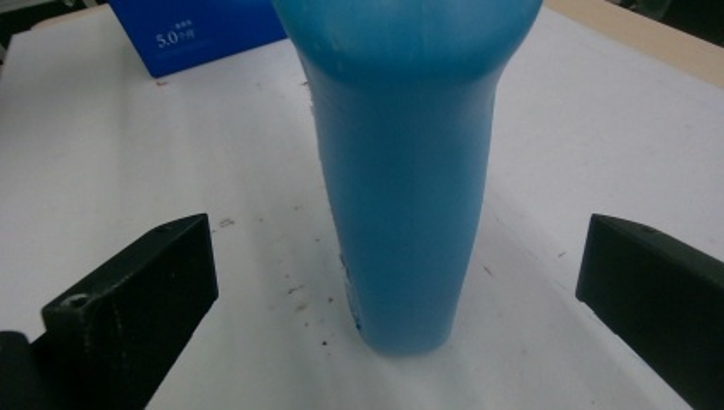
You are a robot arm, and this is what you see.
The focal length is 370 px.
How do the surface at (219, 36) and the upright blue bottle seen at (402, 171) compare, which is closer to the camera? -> The upright blue bottle seen at (402, 171) is closer.
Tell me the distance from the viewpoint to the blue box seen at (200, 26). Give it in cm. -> I'd estimate 32.1 centimetres.
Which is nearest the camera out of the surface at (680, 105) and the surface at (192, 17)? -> The closer one is the surface at (680, 105).
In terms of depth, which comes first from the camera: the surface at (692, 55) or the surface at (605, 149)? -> Going with the surface at (605, 149).
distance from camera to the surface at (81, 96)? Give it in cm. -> Around 33.0 centimetres.
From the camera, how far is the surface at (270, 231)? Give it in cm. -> I'd say 21.6 centimetres.
